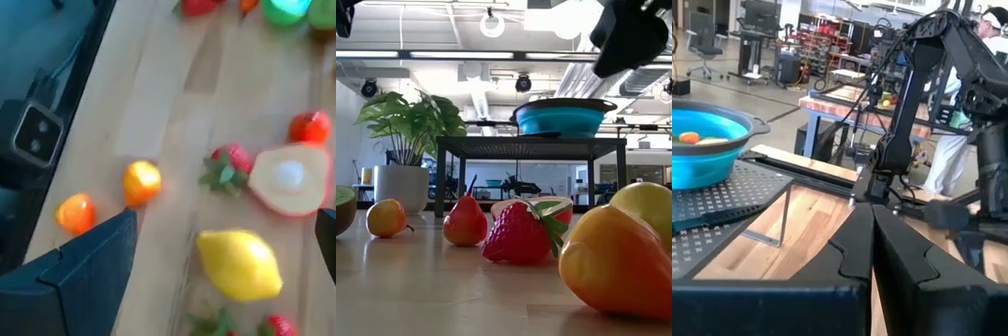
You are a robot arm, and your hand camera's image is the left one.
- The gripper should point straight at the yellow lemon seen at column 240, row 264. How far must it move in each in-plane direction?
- right 1.2 centimeters, down 6.8 centimeters
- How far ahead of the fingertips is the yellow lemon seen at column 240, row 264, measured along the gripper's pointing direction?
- 6.1 centimeters
